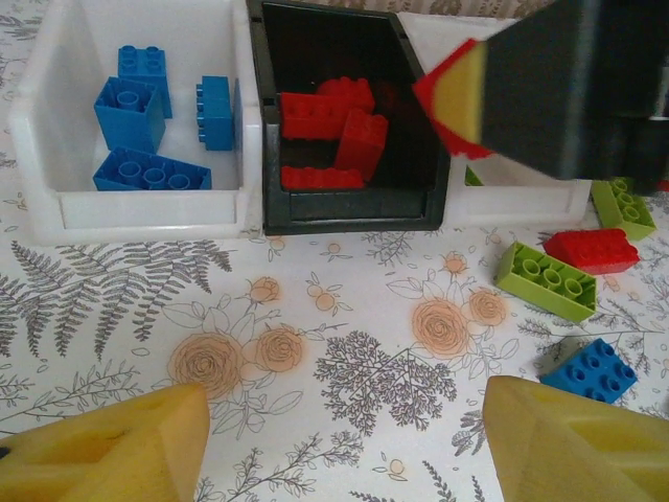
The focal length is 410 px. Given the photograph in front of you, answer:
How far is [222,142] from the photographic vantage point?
0.302 m

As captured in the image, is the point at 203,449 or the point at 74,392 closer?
the point at 203,449

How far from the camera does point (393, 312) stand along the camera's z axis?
267mm

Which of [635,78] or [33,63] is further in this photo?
[33,63]

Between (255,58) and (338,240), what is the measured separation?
131 mm

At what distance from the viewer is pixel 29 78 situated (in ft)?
0.688

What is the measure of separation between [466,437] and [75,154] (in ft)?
0.938

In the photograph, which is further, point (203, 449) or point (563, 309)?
point (563, 309)

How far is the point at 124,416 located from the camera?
0.074 m

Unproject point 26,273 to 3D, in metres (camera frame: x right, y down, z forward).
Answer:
(-0.179, 0.013, 0.232)

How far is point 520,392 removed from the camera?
0.080 m

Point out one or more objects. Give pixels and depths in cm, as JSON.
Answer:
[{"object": "smooth-walled black rectangular bin", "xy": [350, 222], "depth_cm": 26.2}]

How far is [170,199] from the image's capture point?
22.8 cm

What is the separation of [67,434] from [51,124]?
0.209 meters

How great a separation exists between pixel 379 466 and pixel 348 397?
1.52 inches

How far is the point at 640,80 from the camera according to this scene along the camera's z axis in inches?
4.38

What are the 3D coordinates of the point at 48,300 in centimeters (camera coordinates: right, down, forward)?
(-16.3, 2.8, 22.6)

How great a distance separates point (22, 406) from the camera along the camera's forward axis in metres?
0.196
